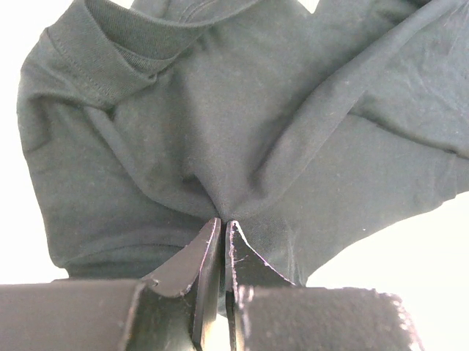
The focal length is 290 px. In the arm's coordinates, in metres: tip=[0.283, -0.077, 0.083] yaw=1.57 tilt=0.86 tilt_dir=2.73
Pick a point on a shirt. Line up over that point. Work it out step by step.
Shirt: pixel (242, 124)
Where the gripper would land: (201, 212)
Error right in the picture: about 0.033 m
Error up in the picture: about 0.058 m
Picture right, in the arm's axes = (cos(yaw), sin(yaw)) = (cos(1.57), sin(1.57)) = (0.001, 1.000)
Picture up, in the arm's axes = (-sin(yaw), cos(yaw)) = (-1.000, 0.001)
Move = error right * picture right + error up * picture up = 0.033 * (0.001, 1.000) + 0.058 * (-1.000, 0.001) = (-0.058, 0.033) m
New position = tip + move = (0.283, -0.077) + (-0.058, 0.033) = (0.225, -0.044) m
Length of the move = sqrt((-0.058)^2 + 0.033^2) = 0.067 m
Lined up to begin with (within 0.02 m)? 0.067 >= 0.02, so no
